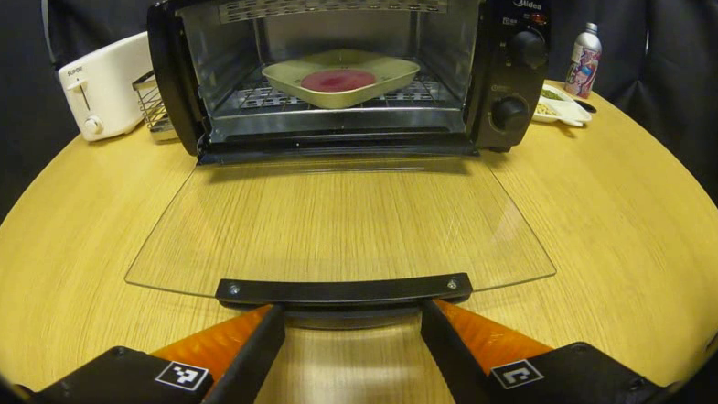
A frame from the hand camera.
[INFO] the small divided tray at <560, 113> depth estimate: 0.319 m
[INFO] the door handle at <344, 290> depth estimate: 0.151 m
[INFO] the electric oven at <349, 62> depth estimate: 0.307 m
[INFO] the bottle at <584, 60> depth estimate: 0.349 m
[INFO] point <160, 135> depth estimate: 0.303 m
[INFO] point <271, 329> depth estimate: 0.124 m
